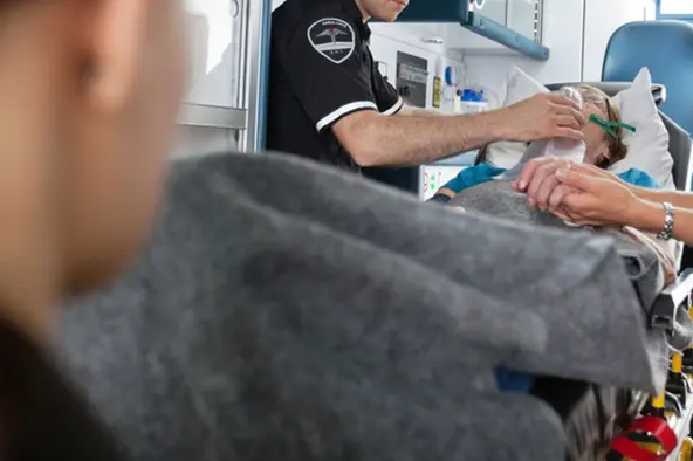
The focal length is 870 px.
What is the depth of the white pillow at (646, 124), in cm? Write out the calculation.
Endpoints: (646, 66), (645, 173)
Actual span ≈ 33.6 cm
Apparent span = √((646 − 645)² + (173 − 66)²) = 107 px
Distance = focal length × actual span ÷ apparent span = 870 × 33.6 ÷ 107 = 273.2 cm
